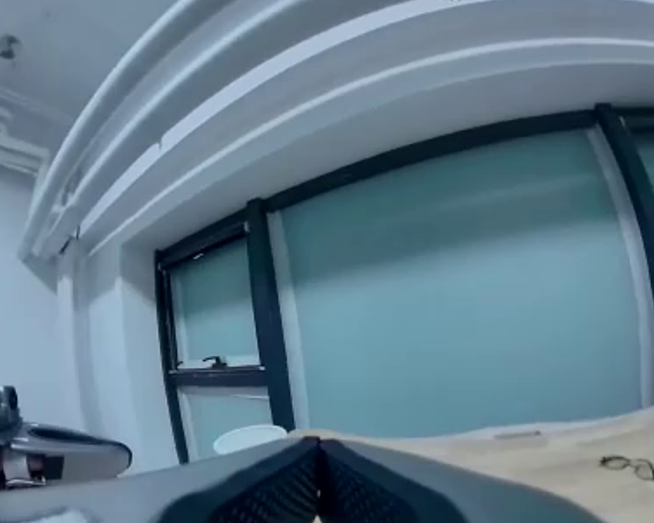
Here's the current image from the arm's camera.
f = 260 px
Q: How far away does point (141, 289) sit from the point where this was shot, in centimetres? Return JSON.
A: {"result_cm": 157.5}
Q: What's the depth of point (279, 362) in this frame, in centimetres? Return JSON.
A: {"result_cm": 119.7}
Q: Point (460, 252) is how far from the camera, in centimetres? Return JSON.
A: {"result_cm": 102.7}
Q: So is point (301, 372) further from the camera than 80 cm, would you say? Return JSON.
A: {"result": true}
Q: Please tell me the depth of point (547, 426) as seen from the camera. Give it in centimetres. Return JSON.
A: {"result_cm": 48.4}
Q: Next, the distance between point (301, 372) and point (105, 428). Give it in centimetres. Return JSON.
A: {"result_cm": 184.6}
